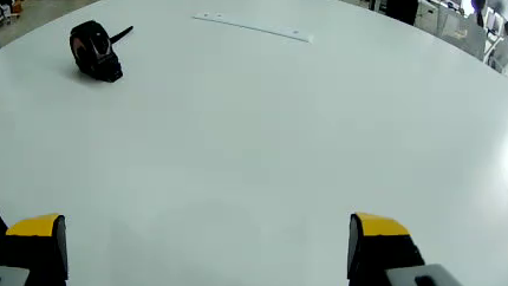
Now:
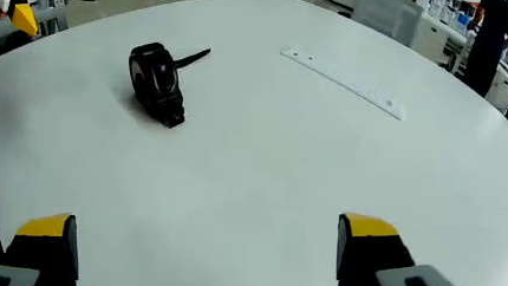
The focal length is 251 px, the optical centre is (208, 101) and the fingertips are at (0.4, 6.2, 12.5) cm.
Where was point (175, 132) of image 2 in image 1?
[117, 86]
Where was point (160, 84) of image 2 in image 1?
[98, 48]
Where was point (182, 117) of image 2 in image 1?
[121, 73]
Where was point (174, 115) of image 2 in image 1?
[114, 73]
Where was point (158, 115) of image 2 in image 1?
[101, 76]
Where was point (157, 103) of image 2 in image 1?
[98, 64]
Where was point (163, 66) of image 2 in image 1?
[98, 33]
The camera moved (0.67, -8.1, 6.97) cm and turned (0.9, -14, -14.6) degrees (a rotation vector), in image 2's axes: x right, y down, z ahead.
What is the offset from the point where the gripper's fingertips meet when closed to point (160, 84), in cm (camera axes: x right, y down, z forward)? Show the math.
Match in image 1: (98, 48)
Lens distortion: too large to triangulate
Estimated depth ≈ 30.2 cm
Right of the camera = (x − centre x) × depth ÷ focal length = (160 − 208) × 30.2 ÷ 251 = -5.8 cm
Down from the camera = (y − centre y) × depth ÷ focal length = (84 − 101) × 30.2 ÷ 251 = -2.0 cm
Offset = (right, down, depth) − fingertips = (-5.8, -2.0, 30.2) − (0.4, 6.2, 12.5) = (-6.2, -8.2, 17.7) cm
Would closing now pinch that exact spot? no
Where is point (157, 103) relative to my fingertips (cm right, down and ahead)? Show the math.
Match in image 1: (98, 64)
Lens distortion: too large to triangulate
Estimated depth ≈ 31.3 cm
Right of the camera = (x − centre x) × depth ÷ focal length = (157 − 208) × 31.3 ÷ 251 = -6.4 cm
Down from the camera = (y − centre y) × depth ÷ focal length = (103 − 101) × 31.3 ÷ 251 = 0.2 cm
Offset = (right, down, depth) − fingertips = (-6.4, 0.2, 31.3) − (0.4, 6.2, 12.5) = (-6.8, -6.0, 18.8) cm
Would closing now pinch that exact spot? no
